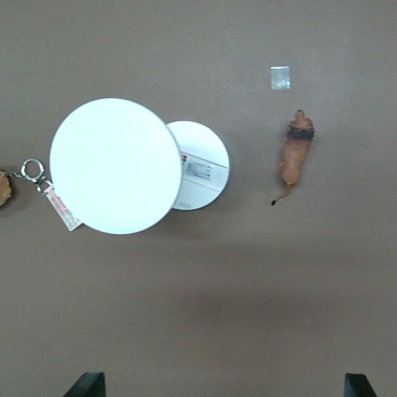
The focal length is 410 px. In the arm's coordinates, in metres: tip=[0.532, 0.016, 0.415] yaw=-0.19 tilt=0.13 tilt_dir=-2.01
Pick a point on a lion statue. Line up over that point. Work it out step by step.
Lion statue: pixel (298, 154)
Spot straight below the gripper: (253, 211)
Error right in the picture ≈ 0.060 m
Error up in the picture ≈ 0.079 m
Picture right, in the arm's axes = (cos(yaw), sin(yaw)) = (cos(-0.19), sin(-0.19)) = (0.982, -0.189)
Picture up, in the arm's axes = (-sin(yaw), cos(yaw)) = (0.189, 0.982)
Move = error right × picture right + error up × picture up = 0.060 × (0.982, -0.189) + 0.079 × (0.189, 0.982) = (0.074, 0.066) m
New position = tip + move = (0.532, 0.016) + (0.074, 0.066) = (0.606, 0.082) m
Distance to move = √(0.074² + 0.066²) = 0.099 m
Lined up to begin with (within 0.02 m)? 0.099 ≥ 0.02, so no
